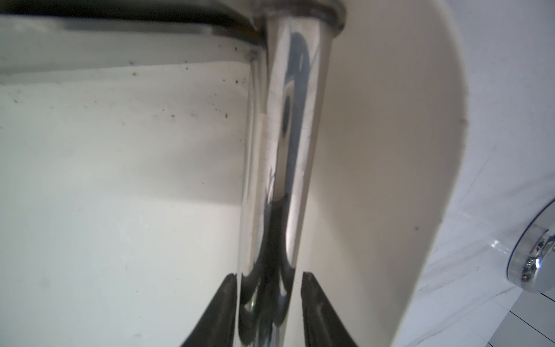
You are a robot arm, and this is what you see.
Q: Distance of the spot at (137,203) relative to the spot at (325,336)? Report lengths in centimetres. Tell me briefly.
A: 10.7 cm or so.
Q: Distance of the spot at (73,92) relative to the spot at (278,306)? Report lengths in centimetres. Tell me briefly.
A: 12.1 cm or so.
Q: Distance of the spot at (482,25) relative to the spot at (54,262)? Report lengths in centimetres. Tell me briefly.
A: 31.3 cm or so.
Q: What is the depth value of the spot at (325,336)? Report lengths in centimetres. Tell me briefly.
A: Close to 6.1 cm.
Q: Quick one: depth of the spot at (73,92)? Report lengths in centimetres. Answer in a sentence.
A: It's roughly 8.6 cm from the lens.
